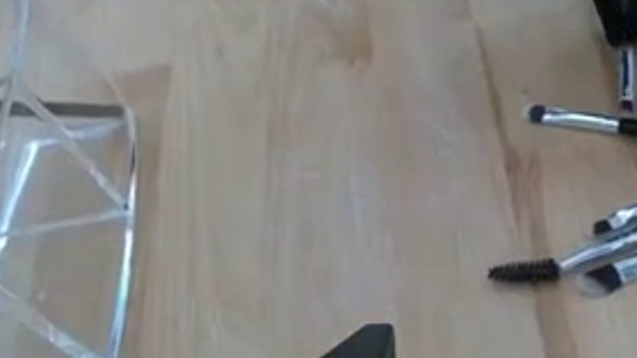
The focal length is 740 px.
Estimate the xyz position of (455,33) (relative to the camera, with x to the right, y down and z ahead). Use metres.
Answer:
(0.061, -0.065, 0.327)

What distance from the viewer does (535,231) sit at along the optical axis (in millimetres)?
258

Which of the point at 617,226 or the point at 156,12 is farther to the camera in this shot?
the point at 156,12

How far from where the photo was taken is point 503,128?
0.947ft

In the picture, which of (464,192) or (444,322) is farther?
(464,192)

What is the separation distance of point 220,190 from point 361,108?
6.7cm

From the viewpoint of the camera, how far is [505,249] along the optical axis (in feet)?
0.843

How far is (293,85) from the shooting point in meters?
0.335

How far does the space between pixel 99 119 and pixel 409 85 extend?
14.1 centimetres

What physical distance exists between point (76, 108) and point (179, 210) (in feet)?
0.286

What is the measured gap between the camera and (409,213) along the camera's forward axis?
0.278 m

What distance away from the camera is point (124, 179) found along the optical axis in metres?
0.330

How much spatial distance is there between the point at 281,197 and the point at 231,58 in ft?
0.290

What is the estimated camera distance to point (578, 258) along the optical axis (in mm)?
244

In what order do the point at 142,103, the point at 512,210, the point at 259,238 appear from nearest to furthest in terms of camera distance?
1. the point at 512,210
2. the point at 259,238
3. the point at 142,103

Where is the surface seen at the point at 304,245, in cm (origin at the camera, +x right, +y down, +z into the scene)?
(-0.4, 2.5, 28.3)

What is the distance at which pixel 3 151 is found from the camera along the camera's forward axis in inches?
14.13

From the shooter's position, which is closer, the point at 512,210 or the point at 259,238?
the point at 512,210

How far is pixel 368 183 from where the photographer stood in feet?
0.960

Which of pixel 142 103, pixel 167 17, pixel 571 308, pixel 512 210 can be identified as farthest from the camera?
pixel 167 17

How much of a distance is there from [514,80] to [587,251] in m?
0.088

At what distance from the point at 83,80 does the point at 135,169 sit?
6.9 centimetres

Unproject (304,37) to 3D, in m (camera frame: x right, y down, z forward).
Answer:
(-0.005, -0.065, 0.353)
